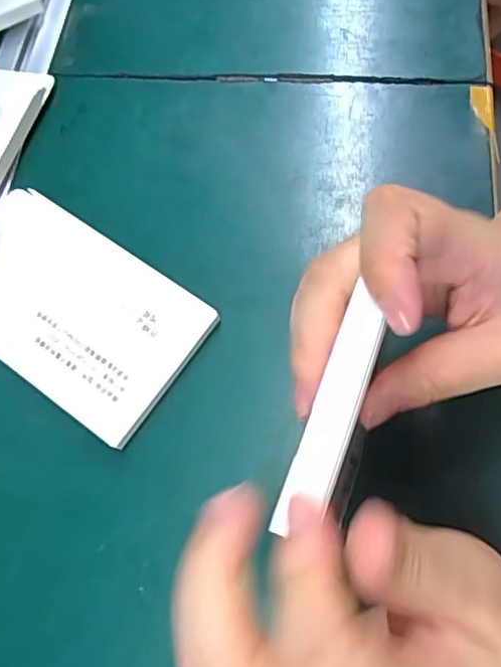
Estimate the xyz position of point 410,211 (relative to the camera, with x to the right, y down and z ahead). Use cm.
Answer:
(4.9, -3.8, 17.3)

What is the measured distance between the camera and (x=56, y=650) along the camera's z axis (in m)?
0.307

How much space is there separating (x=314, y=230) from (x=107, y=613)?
213 mm

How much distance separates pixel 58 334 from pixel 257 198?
13.2 cm

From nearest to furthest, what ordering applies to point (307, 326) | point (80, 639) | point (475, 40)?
point (307, 326), point (80, 639), point (475, 40)

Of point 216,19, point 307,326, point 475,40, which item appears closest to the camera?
point 307,326

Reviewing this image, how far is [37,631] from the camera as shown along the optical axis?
31.1 centimetres

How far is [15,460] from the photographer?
0.336m

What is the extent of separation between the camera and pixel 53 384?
0.326m

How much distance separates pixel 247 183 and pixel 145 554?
0.203 metres

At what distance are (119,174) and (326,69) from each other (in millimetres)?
151

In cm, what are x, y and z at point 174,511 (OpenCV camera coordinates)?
(-3.4, 8.2, 31.5)

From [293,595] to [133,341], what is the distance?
196 mm

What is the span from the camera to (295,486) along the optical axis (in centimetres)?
17.4

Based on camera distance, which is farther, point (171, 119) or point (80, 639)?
point (171, 119)

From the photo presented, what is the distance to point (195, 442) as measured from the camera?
12.59 inches

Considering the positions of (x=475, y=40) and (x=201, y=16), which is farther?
(x=201, y=16)

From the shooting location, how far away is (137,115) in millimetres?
378

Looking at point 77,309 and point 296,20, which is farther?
point 296,20

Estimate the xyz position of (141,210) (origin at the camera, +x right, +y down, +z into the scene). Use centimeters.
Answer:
(-6.3, -7.5, 35.2)

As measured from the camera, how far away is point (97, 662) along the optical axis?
30.3cm

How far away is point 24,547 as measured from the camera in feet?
1.062

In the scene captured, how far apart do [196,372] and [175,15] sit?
25.6cm
